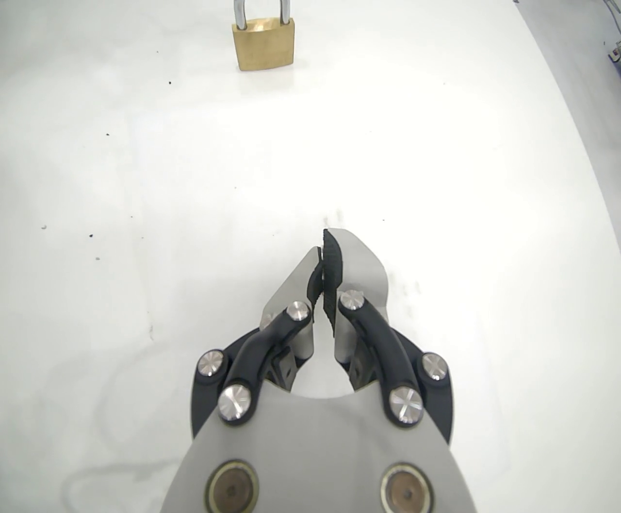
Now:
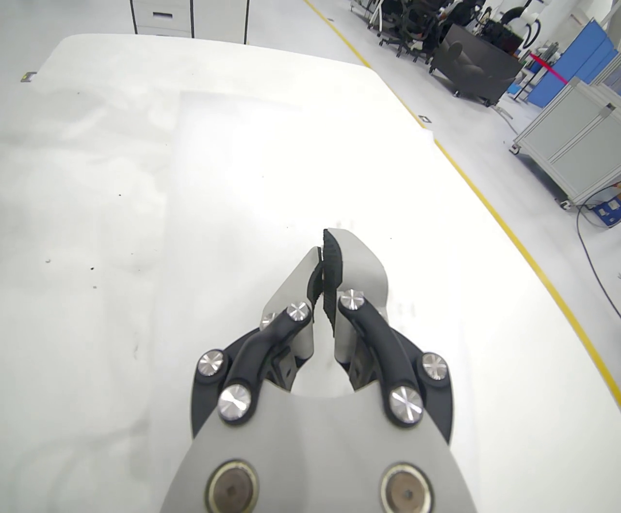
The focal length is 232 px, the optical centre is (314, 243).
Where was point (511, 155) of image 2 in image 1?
[609, 62]
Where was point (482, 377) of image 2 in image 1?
[525, 382]
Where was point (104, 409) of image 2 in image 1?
[129, 397]
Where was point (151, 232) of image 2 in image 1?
[150, 196]
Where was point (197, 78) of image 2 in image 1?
out of view
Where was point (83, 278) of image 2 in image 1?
[85, 258]
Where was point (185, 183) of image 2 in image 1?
[185, 120]
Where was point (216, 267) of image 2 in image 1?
[229, 245]
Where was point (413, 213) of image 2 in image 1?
[494, 162]
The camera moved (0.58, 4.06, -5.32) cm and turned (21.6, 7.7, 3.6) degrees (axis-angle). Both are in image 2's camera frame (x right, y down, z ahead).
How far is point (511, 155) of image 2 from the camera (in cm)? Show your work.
Same point in image 1: (609, 62)
Lens distortion: too large to triangulate
Estimated depth ≈ 245.8 cm
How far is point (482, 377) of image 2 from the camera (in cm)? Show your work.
Same point in image 1: (525, 382)
Lens distortion: too large to triangulate
Estimated depth ≈ 19.1 cm
